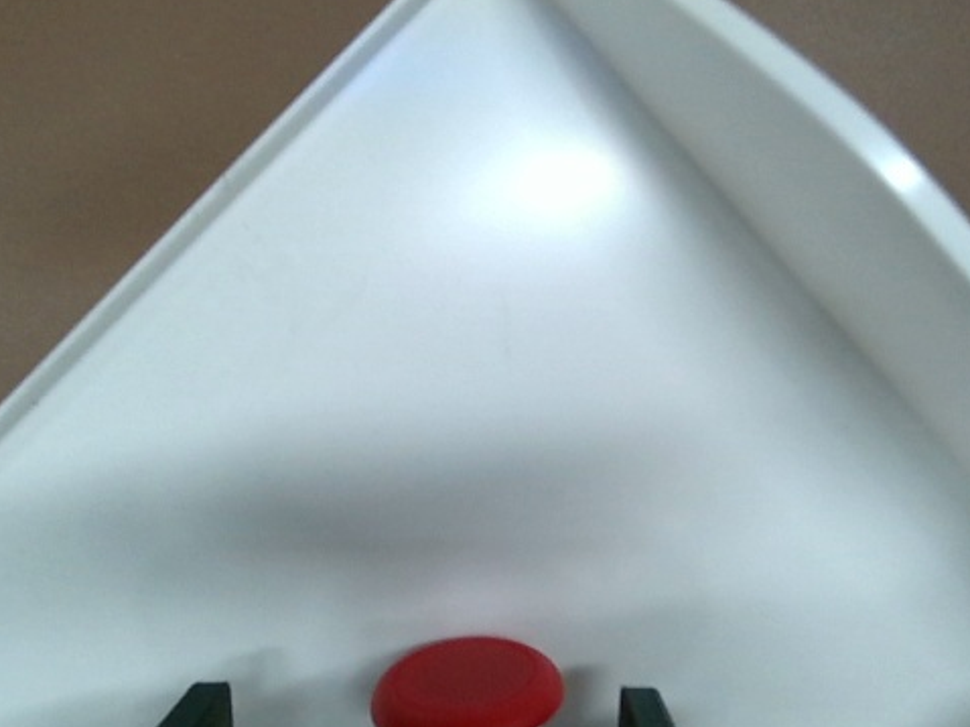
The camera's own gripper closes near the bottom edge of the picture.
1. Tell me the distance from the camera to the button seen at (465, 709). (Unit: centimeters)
16.3 cm
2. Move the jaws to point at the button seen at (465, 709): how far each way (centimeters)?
right: 0.7 cm, up: 0.2 cm
